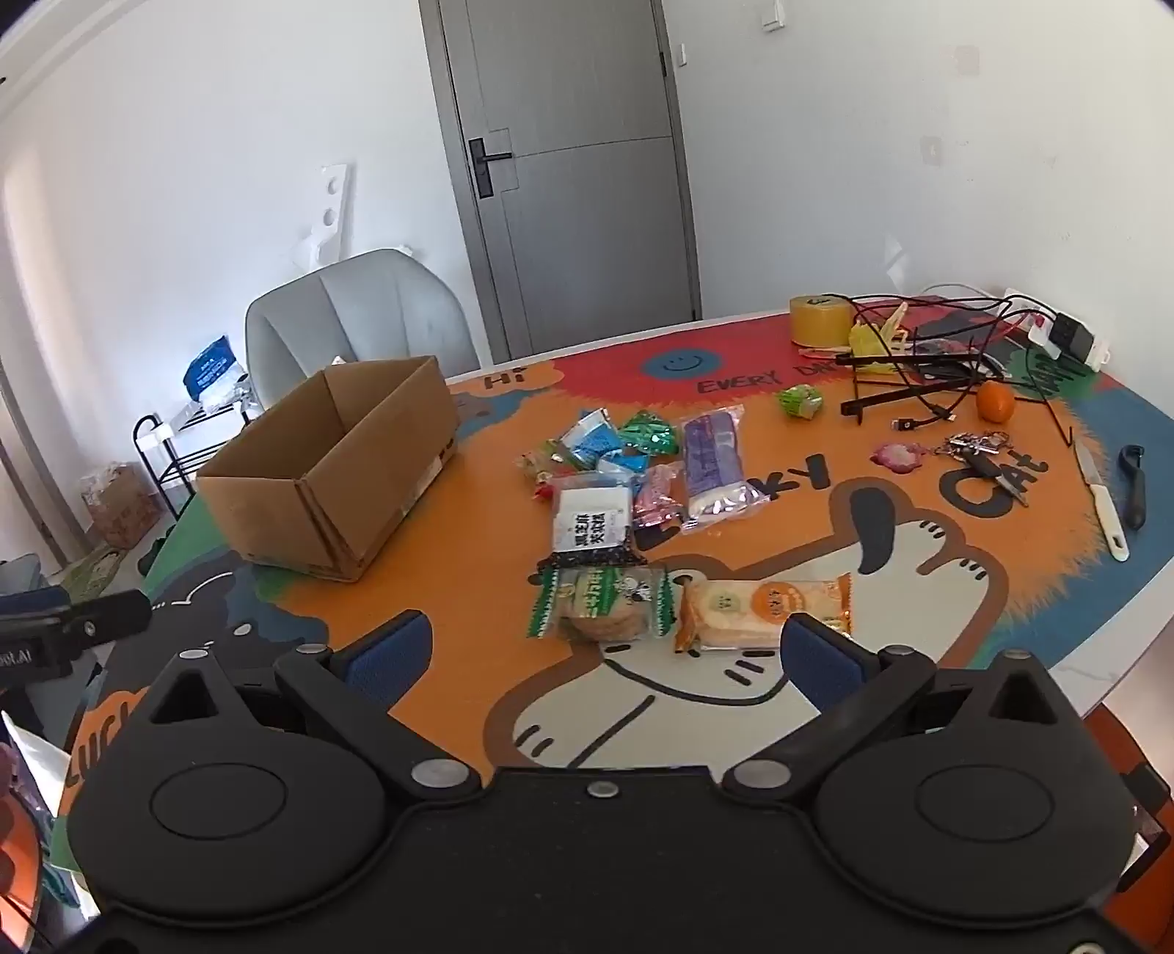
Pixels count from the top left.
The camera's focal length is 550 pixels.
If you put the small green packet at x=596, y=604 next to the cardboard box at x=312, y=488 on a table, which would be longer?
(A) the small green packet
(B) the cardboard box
(B)
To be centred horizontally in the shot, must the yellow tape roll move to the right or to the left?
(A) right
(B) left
(B)
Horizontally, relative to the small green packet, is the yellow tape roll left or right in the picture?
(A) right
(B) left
(A)
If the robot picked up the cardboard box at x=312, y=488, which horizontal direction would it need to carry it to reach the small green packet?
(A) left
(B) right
(B)
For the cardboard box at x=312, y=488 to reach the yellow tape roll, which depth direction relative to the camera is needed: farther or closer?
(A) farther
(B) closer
(A)
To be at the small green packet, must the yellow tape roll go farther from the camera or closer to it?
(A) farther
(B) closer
(B)
